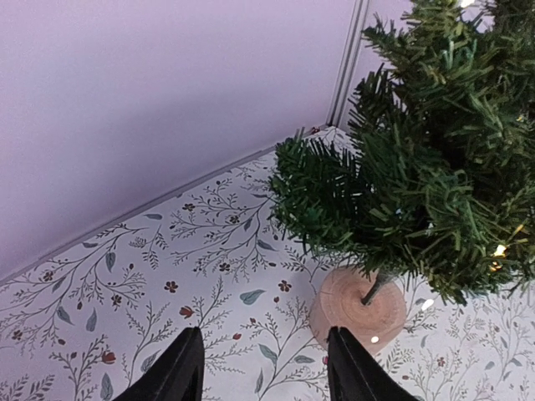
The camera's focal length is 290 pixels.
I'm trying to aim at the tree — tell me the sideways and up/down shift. 9.1 cm right, 5.4 cm up.
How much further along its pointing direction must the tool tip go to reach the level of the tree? Around 5.5 cm.
